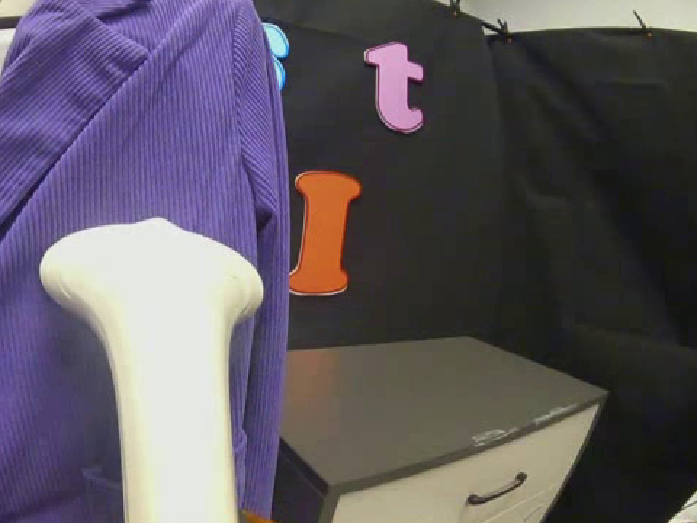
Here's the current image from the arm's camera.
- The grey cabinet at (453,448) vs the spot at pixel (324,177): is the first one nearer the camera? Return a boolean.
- true
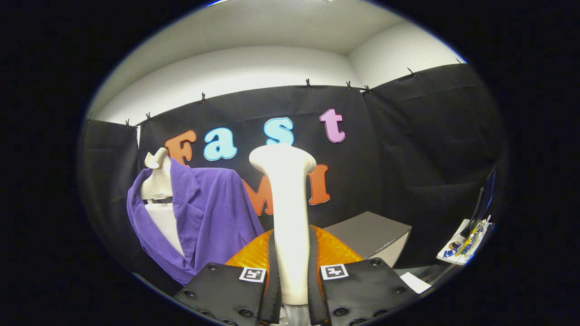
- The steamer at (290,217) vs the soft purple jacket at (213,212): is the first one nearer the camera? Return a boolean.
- true
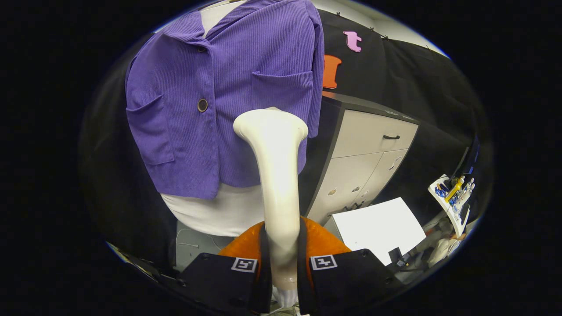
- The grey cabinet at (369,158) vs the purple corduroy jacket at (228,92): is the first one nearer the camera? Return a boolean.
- false
